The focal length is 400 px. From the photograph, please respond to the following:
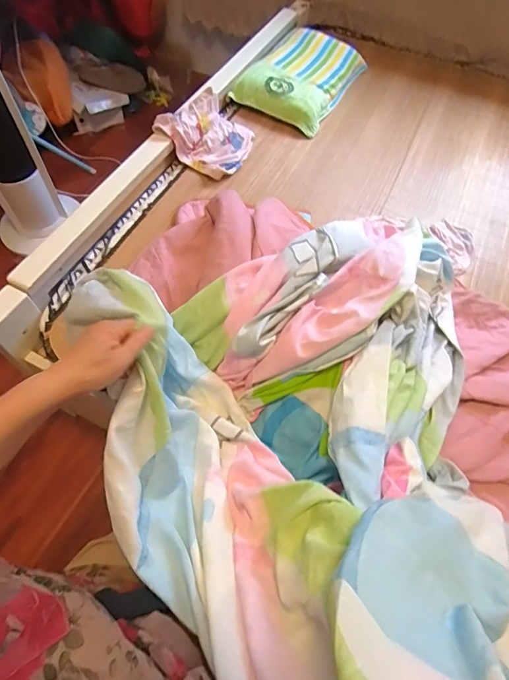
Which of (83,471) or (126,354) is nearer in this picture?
(126,354)

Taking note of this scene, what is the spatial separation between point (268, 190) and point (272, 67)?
18.46 inches

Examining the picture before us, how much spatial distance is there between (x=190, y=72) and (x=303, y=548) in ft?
6.50

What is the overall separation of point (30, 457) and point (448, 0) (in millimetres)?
1883

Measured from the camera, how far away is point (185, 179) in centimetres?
99.3

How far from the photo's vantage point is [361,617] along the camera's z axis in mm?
298

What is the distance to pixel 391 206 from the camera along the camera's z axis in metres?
1.02

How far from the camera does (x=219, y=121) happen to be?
1055 mm

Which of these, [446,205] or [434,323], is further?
[446,205]

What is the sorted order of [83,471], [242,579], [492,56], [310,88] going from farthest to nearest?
1. [492,56]
2. [310,88]
3. [83,471]
4. [242,579]

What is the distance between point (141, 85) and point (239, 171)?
3.737 ft

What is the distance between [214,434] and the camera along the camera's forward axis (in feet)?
2.03

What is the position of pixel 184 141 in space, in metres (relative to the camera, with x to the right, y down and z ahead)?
(-0.172, -0.491, 0.994)

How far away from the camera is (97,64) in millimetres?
1694

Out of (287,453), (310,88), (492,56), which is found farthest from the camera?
(492,56)

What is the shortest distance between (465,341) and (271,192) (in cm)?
57.1

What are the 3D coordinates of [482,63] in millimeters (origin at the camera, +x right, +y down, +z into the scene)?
(784, -946, 1376)

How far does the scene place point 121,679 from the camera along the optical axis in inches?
10.17

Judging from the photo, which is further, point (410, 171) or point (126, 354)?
point (410, 171)

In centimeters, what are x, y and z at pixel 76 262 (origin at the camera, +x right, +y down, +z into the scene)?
(-37.1, -16.2, 83.8)

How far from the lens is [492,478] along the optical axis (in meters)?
0.68

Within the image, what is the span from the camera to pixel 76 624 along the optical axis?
267 millimetres

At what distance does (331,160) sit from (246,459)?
2.812 feet
